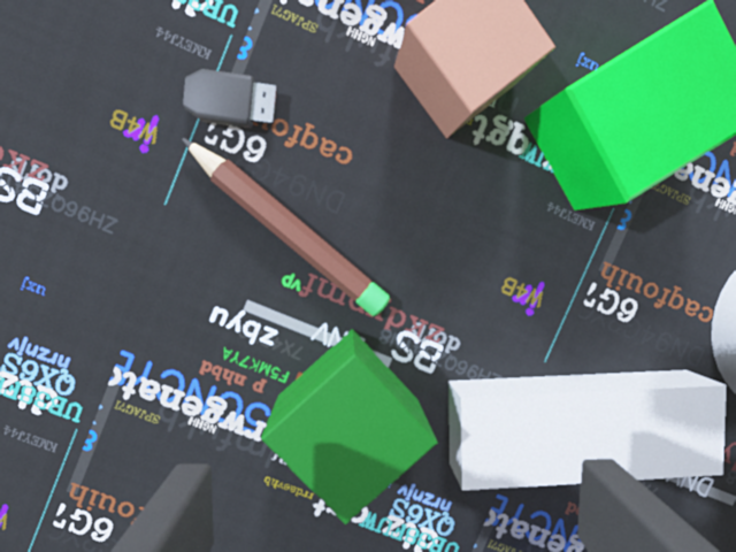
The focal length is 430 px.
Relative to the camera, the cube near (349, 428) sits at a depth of 14.5 centimeters.
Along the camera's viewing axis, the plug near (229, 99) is 16.7 centimeters out.
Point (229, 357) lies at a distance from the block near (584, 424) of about 14.8 centimeters.
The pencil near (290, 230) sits 17.1 centimeters from the camera.
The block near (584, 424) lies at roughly 17.3 centimeters from the camera.
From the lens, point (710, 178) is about 18.9 centimeters away.
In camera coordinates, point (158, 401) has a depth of 18.4 centimeters.
